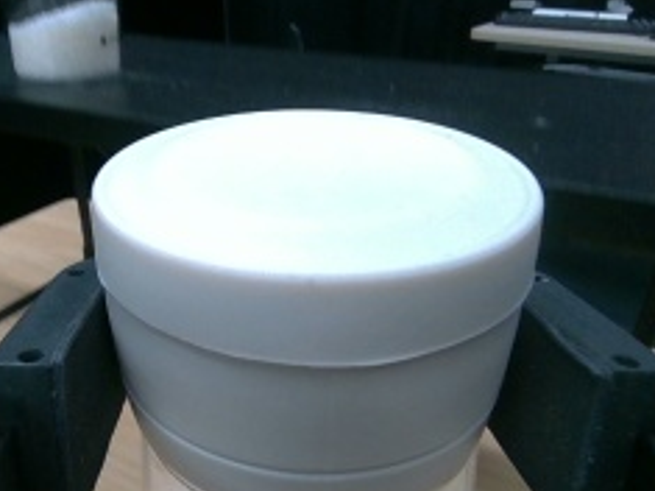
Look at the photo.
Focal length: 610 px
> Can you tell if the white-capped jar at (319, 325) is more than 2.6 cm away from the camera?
yep
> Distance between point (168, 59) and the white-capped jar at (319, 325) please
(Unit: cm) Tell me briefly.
Close to 32.3 cm.
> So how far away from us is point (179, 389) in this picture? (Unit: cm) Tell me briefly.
Somewhere near 7.0 cm.
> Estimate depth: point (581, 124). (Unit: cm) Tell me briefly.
I'd estimate 25.0 cm.
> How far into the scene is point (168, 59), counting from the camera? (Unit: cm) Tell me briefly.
34.9 cm from the camera.
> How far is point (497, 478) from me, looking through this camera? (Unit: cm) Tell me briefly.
Maybe 36.6 cm.
